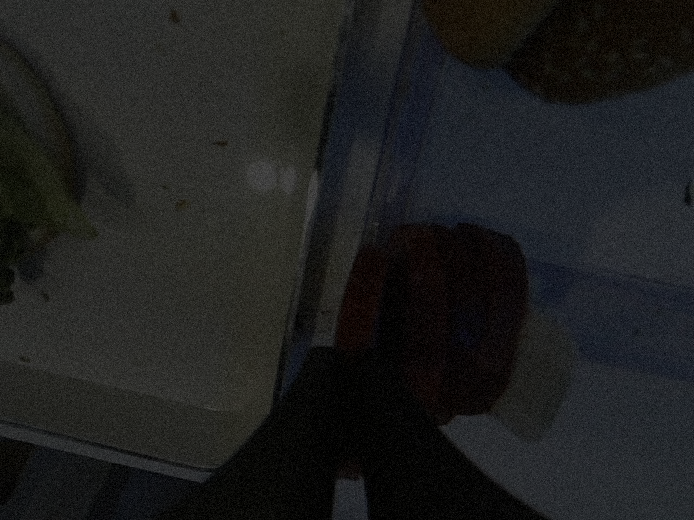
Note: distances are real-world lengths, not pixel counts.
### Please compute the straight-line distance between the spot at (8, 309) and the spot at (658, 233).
25.7 cm.

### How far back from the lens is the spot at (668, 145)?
17.5 cm.

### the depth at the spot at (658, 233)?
18.6 cm.

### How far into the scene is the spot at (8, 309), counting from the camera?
22.5 cm.

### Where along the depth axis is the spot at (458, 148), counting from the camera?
18.2 cm.

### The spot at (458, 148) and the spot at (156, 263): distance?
12.3 cm.

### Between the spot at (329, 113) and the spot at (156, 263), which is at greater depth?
The spot at (156, 263).

